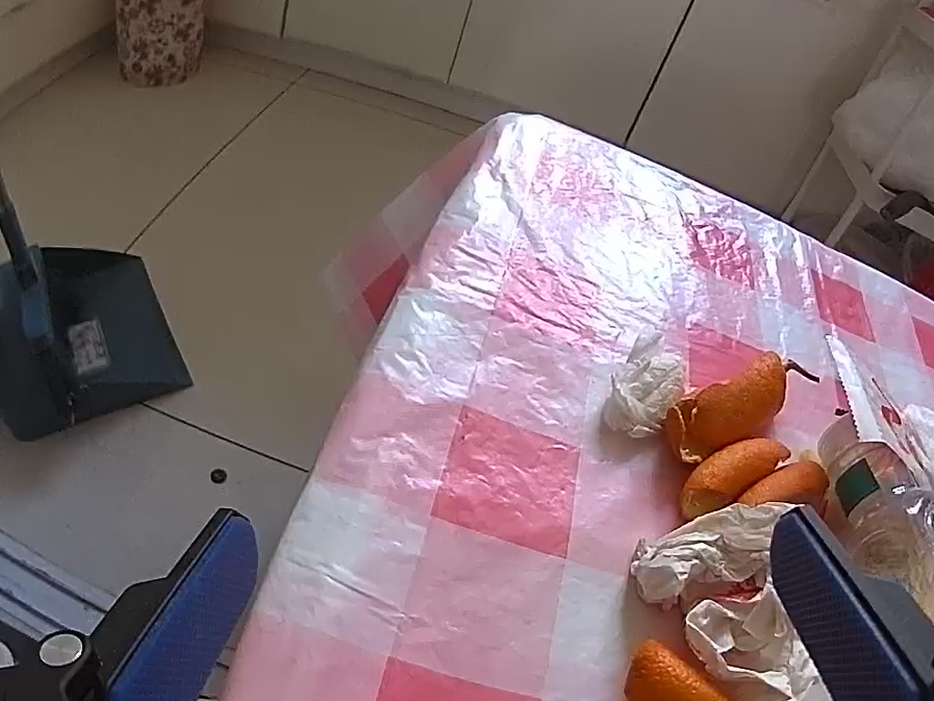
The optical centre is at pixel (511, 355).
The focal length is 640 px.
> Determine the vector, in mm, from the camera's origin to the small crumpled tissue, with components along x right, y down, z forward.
(63, 23, 291)
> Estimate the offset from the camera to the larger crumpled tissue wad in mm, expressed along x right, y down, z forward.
(86, 100, 220)
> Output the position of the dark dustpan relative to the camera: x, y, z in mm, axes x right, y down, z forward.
(-520, 2, 671)
